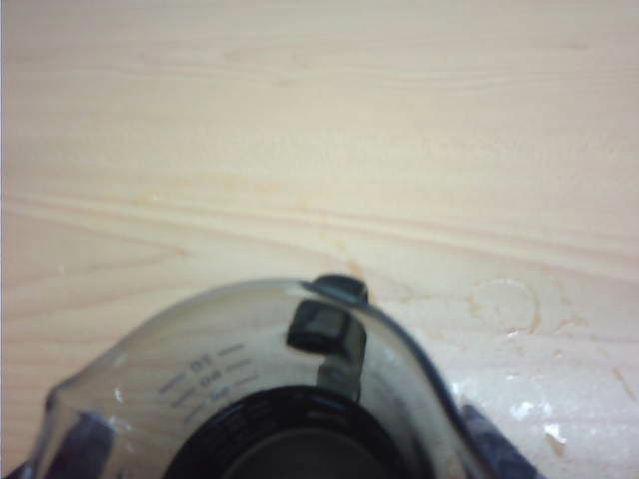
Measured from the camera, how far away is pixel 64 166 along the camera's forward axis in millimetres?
232

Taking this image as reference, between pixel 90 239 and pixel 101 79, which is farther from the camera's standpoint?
pixel 101 79

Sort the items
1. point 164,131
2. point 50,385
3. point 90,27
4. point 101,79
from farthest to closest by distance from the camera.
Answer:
point 90,27
point 101,79
point 164,131
point 50,385

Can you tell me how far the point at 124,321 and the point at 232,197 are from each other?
69 mm

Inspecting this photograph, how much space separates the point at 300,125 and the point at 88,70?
0.183 m

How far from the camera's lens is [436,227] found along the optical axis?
0.171 metres

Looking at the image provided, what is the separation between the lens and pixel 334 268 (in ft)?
0.534

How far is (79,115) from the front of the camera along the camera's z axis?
27.0cm

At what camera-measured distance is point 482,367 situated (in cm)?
13.0

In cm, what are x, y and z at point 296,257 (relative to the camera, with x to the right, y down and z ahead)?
(-1.1, 0.7, 16.8)

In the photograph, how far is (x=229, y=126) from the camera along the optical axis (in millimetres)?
242

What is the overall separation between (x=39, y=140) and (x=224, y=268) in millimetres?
164

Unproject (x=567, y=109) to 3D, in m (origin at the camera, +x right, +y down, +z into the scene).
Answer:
(0.115, -0.061, 0.216)

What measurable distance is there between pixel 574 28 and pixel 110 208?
28.1 cm

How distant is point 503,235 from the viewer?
0.165 metres

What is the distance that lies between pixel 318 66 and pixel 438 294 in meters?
0.186

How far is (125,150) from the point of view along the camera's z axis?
23.7 centimetres

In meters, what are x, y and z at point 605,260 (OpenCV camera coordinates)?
(0.093, 0.008, 0.151)

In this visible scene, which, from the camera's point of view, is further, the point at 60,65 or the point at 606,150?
the point at 60,65

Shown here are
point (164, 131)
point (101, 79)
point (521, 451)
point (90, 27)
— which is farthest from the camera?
point (90, 27)

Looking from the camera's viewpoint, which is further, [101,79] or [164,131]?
[101,79]

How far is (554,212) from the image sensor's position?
17.0cm

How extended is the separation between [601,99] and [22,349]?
10.42 inches
